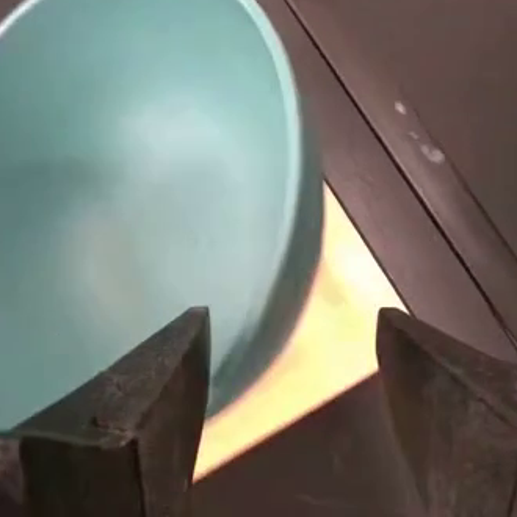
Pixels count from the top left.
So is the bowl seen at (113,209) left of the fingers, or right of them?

Left.

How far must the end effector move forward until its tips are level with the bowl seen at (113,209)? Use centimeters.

Around 8 centimeters.

